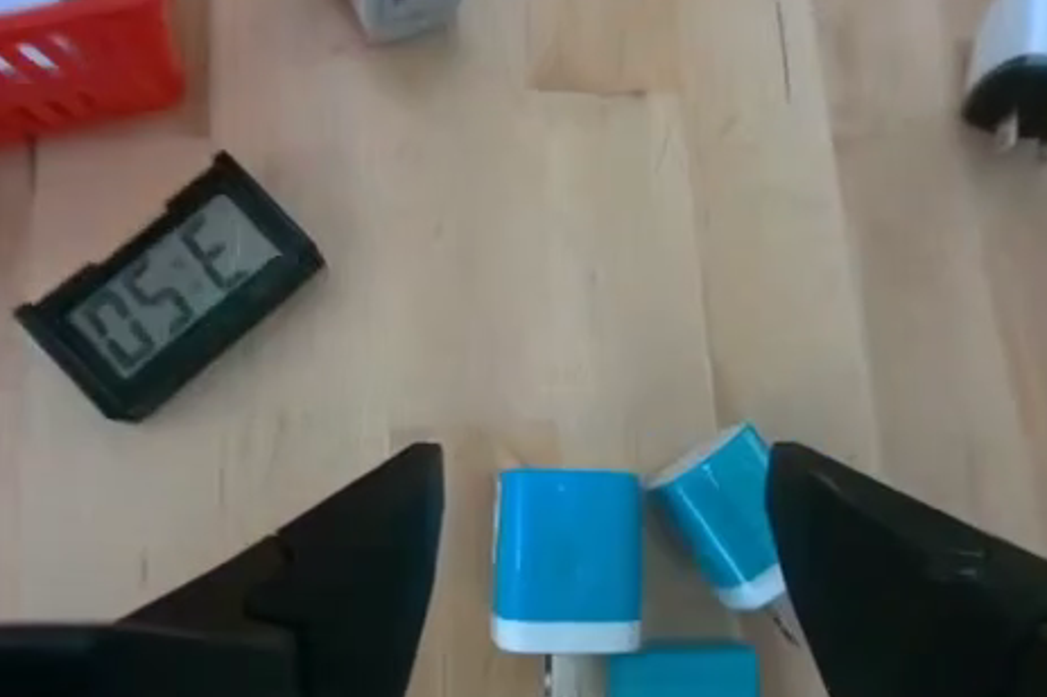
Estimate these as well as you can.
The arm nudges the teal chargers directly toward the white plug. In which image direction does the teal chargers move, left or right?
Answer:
right
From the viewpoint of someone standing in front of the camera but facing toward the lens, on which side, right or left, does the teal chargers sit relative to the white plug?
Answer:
right
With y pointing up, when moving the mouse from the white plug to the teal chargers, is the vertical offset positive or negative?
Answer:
negative
